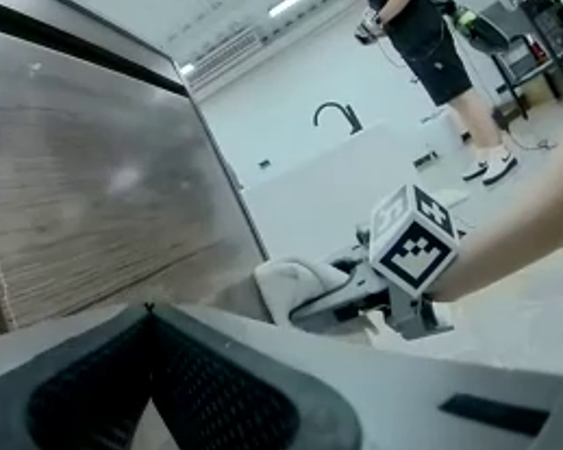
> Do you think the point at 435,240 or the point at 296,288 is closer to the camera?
the point at 435,240
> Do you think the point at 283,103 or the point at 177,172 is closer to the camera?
the point at 177,172
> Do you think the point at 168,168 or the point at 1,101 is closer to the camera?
the point at 1,101
